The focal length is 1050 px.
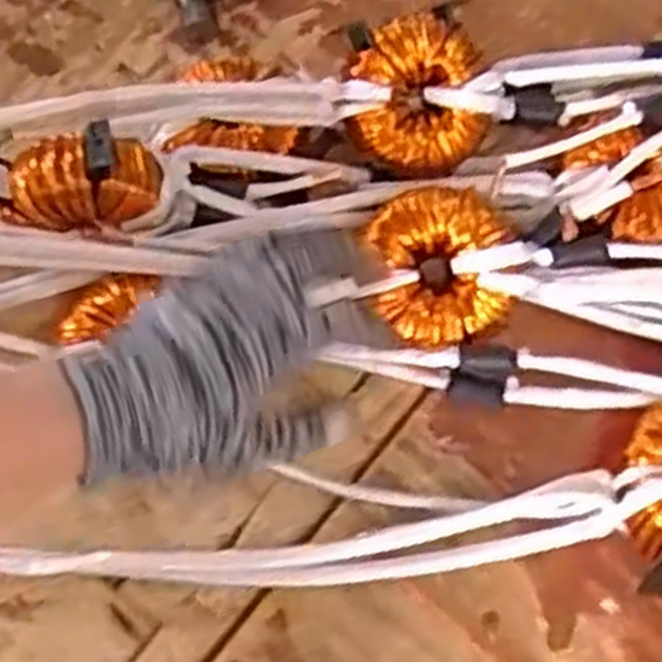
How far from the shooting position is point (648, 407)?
57.8 centimetres

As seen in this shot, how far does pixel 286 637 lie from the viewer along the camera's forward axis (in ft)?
1.794

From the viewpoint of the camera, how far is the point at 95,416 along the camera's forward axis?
0.422 m

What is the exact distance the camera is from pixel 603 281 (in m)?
0.591

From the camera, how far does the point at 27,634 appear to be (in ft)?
1.795

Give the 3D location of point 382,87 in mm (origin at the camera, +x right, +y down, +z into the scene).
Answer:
(30, -141, 595)

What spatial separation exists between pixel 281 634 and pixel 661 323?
0.881 feet

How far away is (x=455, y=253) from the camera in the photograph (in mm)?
571

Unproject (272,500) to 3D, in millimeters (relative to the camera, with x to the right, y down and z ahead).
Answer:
(-32, 88, 573)

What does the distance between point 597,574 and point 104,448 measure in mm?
274

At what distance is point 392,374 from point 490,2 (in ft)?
0.984

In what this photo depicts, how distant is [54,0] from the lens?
72.4 cm

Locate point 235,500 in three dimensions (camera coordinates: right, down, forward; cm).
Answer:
(-5.1, 8.9, 57.4)

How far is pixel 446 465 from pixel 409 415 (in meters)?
0.034

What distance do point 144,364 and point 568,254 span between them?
0.860 ft

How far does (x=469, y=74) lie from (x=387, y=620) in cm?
30.6

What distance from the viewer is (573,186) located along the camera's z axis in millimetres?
613

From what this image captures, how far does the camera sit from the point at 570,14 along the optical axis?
0.738 m
